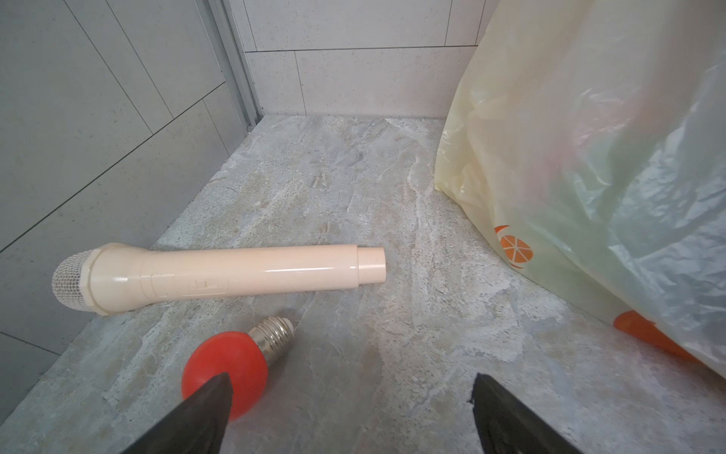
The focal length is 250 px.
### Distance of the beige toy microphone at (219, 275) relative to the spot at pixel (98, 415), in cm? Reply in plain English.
Going straight from the spot at pixel (98, 415) to the beige toy microphone at (219, 275) covers 9.7 centimeters.

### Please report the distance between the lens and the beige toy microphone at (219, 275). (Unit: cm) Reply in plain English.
The distance between the lens and the beige toy microphone at (219, 275) is 18.1 centimeters.

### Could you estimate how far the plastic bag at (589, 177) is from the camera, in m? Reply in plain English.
From the lens, the plastic bag at (589, 177) is about 0.123 meters away.

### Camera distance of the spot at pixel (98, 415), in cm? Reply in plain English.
The camera sees the spot at pixel (98, 415) at a depth of 14.9 centimeters.

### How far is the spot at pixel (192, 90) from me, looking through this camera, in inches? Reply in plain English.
Relative to the camera, the spot at pixel (192, 90) sits at a depth of 11.5 inches.

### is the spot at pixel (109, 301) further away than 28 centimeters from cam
no

